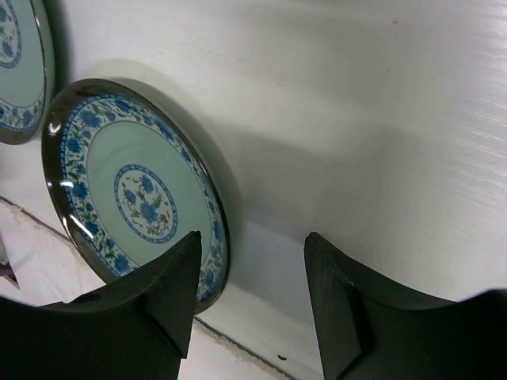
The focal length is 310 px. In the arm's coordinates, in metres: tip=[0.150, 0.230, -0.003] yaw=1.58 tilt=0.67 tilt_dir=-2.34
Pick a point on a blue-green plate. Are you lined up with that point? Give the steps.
Blue-green plate: at (135, 191)
Going straight down, the gripper lands at: (266, 227)
Offset right in the image ≈ -0.093 m
Offset up in the image ≈ 0.002 m
Image right, in the arm's axes = (cos(yaw), sin(yaw)) = (cos(1.58), sin(1.58)) = (-0.009, 1.000)
Image up, in the arm's axes = (-sin(yaw), cos(yaw)) = (-1.000, -0.009)
Move = offset right × image right + offset up × image up = -0.093 × (-0.009, 1.000) + 0.002 × (-1.000, -0.009) = (-0.001, -0.093) m
New position = tip + move = (0.150, 0.230) + (-0.001, -0.093) = (0.149, 0.137) m
Distance to move = √((-0.001)² + (-0.093)²) = 0.093 m
Lined up (within 0.02 m)? 0.093 ≥ 0.02, so no
